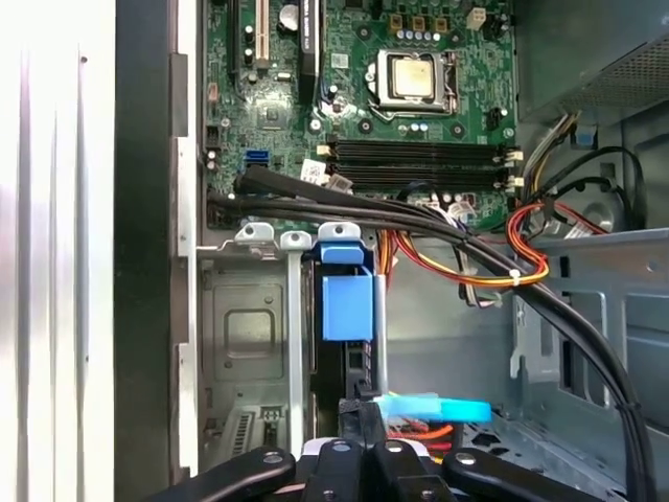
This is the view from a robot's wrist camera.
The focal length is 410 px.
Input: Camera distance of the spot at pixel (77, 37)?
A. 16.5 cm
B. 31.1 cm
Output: B
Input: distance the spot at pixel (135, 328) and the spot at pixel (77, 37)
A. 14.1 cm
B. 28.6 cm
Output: B
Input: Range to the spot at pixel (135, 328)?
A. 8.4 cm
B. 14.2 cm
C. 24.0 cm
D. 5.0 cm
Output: B
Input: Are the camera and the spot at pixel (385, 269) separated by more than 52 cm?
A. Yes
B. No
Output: B
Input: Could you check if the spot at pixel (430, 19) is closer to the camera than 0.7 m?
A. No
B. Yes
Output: B
